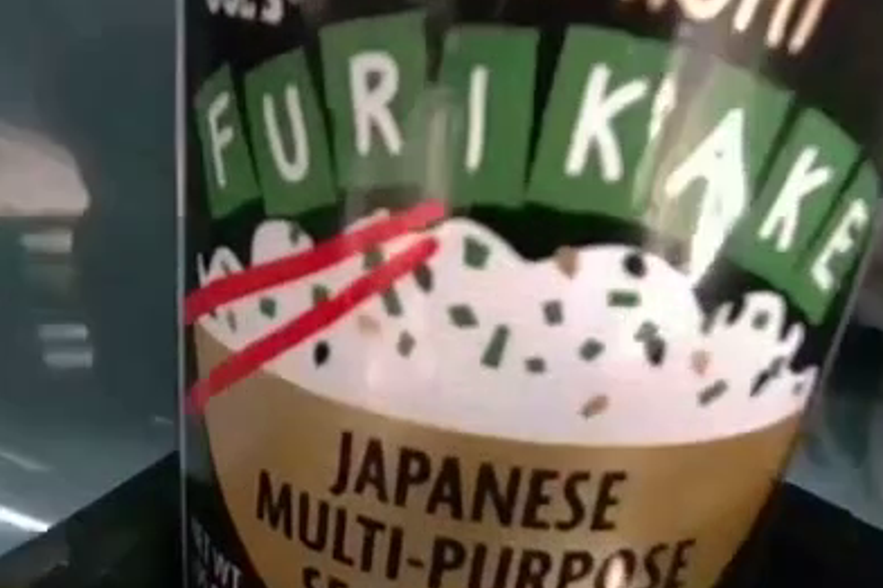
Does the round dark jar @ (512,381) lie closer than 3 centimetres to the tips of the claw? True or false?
false
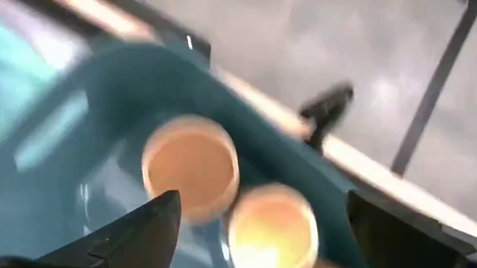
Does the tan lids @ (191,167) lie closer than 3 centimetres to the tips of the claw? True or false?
false
